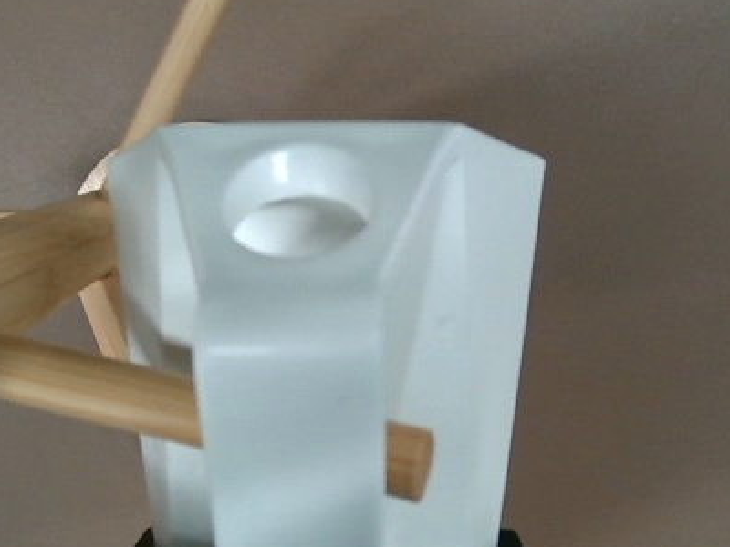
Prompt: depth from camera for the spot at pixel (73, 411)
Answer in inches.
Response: 4.0

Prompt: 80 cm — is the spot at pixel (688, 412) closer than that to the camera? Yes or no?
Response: Yes.

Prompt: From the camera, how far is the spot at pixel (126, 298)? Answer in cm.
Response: 11.8

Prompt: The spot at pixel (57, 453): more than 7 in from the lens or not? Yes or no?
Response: Yes.

